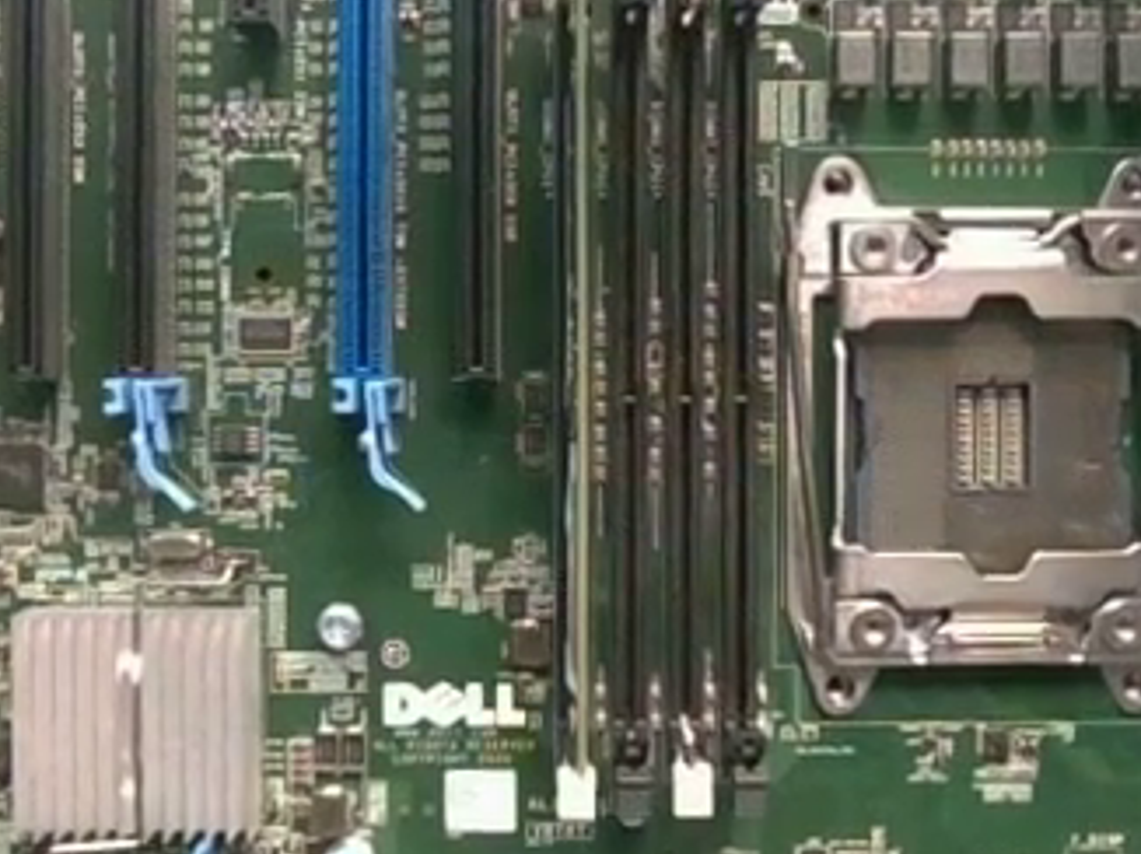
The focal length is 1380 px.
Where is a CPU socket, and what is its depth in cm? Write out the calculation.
Location: (978, 421)
Edges: (988, 213), (993, 668)
Apparent size = √((993 - 988)² + (668 - 213)²) = 455 px
True size ≈ 8.5 cm
Depth = focal length · true size / apparent size = 1380 · 8.5 / 455 = 25.8 cm
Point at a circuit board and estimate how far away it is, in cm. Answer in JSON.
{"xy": [1048, 845], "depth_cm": 26.1}
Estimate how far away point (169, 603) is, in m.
0.261
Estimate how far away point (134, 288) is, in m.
0.253
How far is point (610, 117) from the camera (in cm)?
26.0
